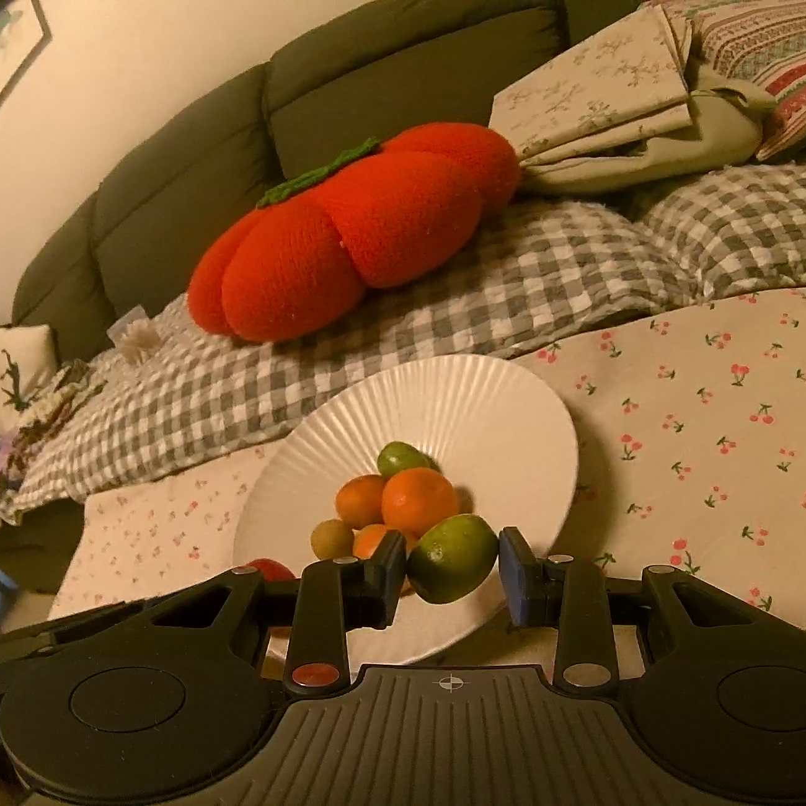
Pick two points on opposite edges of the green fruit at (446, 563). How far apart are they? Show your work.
Actual size ≈ 2.9 cm
Endpoints: (414, 590), (490, 528)
Apparent size = √((490 - 414)² + (590 - 528)²) = 98 px
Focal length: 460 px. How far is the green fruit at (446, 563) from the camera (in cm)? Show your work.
Distance = focal length × actual size / apparent size = 460 × 2.9 / 98 = 13.6 cm
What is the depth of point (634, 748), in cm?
4.2
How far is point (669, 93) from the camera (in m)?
0.32
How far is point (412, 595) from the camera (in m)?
0.22
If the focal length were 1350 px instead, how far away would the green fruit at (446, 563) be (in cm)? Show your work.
Distance = focal length × actual size / apparent size = 1350 × 2.9 / 98 = 39.9 cm
